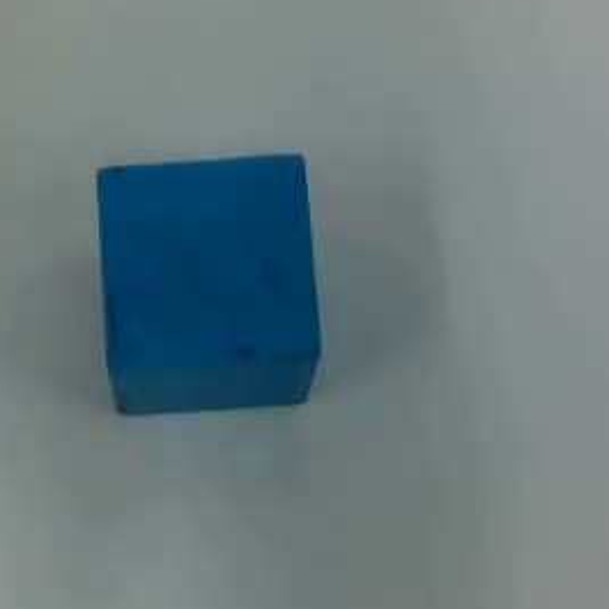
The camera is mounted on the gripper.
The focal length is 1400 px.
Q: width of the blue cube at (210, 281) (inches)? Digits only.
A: 1.9
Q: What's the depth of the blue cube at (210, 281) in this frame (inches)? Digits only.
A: 12.6
